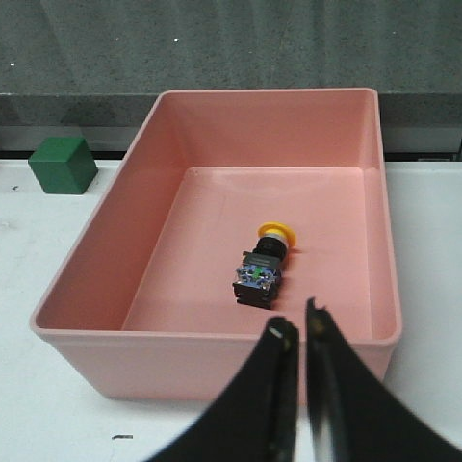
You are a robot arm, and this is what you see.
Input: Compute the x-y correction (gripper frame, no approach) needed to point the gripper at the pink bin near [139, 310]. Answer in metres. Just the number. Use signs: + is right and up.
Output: (-0.14, -0.16)
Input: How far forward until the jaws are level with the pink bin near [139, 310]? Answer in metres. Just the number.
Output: 0.28
